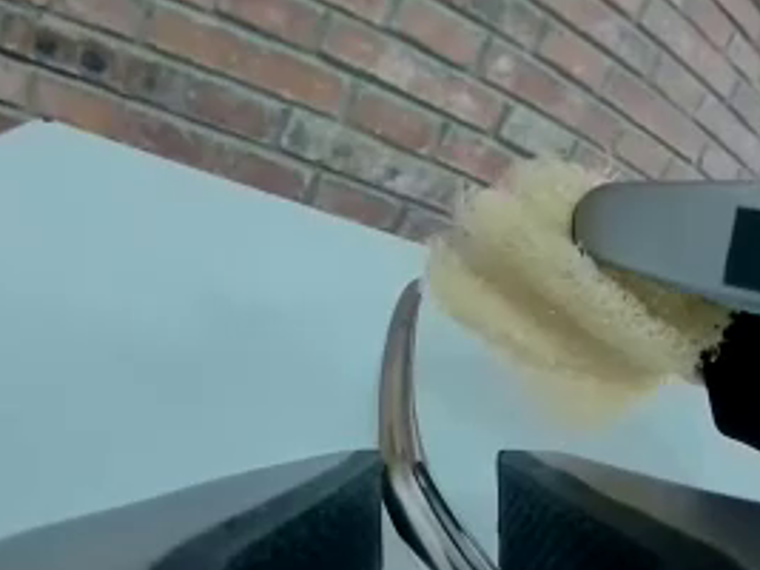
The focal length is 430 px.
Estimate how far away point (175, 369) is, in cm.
17.3
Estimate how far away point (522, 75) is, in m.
0.515
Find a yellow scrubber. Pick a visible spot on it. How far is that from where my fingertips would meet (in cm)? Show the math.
Where the fingertips would meet: at (464, 441), depth ≈ 11.0 cm
Yellow scrubber: at (596, 337), depth ≈ 13.4 cm
Ahead = object depth − fingertip depth = 13.4 − 11.0 = 2.4 cm
Right of the fingertips ≈ 4.5 cm
Down from the fingertips ≈ -2.3 cm
Distance = √(ahead² + right² + down²) = √(2.4² + 4.5² + (-2.3)²) = 5.6 cm
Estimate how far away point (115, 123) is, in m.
0.411
